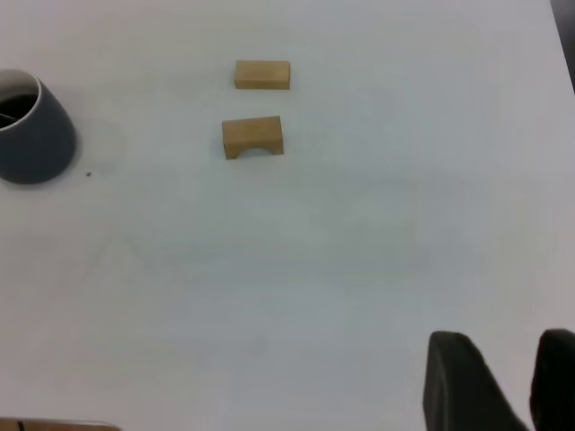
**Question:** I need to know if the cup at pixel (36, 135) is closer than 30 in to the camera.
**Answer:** Yes.

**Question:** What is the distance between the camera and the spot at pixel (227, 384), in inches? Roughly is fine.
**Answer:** Around 18 in.

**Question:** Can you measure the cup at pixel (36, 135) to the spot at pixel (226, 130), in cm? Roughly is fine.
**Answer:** I'd say 18 cm.

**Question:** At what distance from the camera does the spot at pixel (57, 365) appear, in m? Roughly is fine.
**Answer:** I'd estimate 0.47 m.

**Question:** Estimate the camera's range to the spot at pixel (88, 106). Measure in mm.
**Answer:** Depth: 608 mm.

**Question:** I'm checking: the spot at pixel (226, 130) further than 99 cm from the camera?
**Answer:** No.

